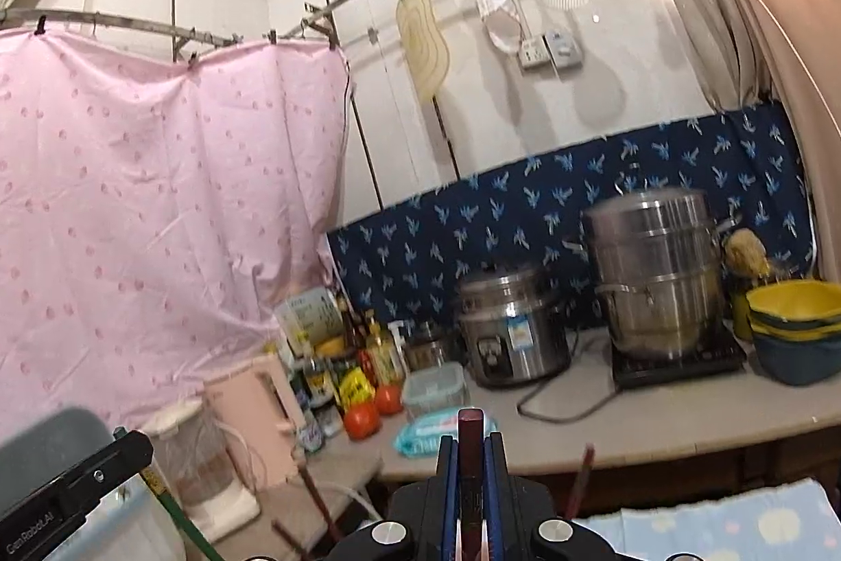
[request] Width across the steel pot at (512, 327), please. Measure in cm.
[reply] Close to 23.4 cm.
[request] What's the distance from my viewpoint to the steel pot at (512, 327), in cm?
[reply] That's 93.4 cm.
